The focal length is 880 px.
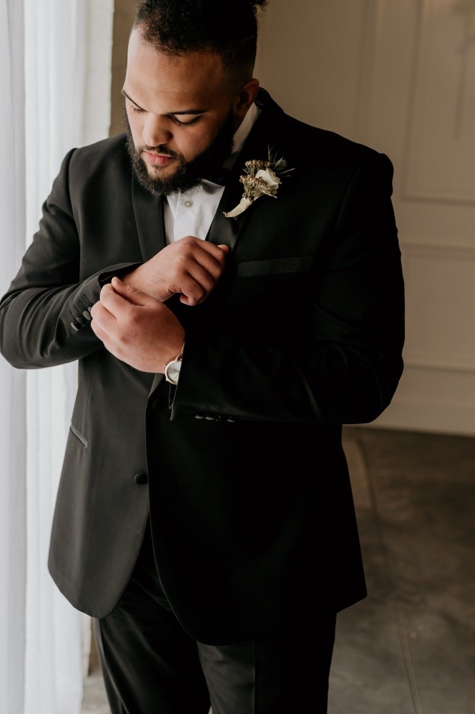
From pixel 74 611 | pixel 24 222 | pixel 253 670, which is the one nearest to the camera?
pixel 253 670

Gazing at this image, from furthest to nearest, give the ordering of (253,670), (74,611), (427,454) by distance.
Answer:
(427,454) → (74,611) → (253,670)

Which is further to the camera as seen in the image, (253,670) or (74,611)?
(74,611)

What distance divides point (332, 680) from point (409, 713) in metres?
0.24

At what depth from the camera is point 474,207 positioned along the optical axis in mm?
4415

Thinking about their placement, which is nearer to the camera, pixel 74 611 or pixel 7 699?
pixel 7 699

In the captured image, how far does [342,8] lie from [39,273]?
3.34 metres

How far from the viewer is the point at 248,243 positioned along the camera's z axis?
125 cm

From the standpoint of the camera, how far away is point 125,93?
46.5 inches

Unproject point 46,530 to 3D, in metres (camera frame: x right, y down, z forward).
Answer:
(-0.46, 0.42, 2.11)

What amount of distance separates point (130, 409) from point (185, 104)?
18.6 inches

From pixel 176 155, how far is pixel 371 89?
3.38m

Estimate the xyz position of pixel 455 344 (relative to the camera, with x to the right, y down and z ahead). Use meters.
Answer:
(1.12, -0.07, 4.57)

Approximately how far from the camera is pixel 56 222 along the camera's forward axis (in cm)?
138

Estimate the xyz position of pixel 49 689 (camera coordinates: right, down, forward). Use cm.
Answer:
(-46, 81, 215)

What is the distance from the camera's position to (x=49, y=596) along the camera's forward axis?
2.14 meters

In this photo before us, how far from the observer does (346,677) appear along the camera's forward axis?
2.63 meters

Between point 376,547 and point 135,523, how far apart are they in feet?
7.21

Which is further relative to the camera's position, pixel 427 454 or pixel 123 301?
pixel 427 454

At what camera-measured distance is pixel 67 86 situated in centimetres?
200

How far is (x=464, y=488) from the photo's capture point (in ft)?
13.1

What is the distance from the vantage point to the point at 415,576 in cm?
320

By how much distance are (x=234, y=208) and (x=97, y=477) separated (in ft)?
1.57
